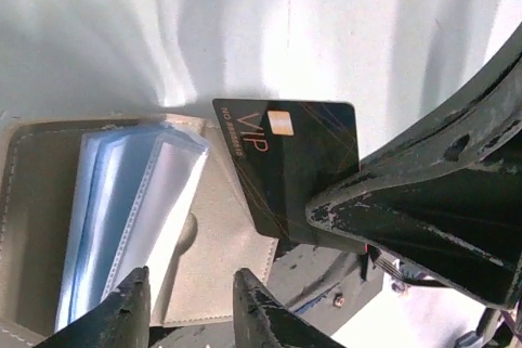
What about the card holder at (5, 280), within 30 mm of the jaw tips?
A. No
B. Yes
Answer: A
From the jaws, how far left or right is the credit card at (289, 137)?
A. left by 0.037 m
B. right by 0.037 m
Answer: B
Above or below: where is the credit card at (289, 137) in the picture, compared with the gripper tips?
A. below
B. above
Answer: B
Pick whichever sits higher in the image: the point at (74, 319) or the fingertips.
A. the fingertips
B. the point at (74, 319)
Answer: A
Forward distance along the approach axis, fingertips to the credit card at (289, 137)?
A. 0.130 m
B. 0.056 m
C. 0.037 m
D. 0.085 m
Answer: B
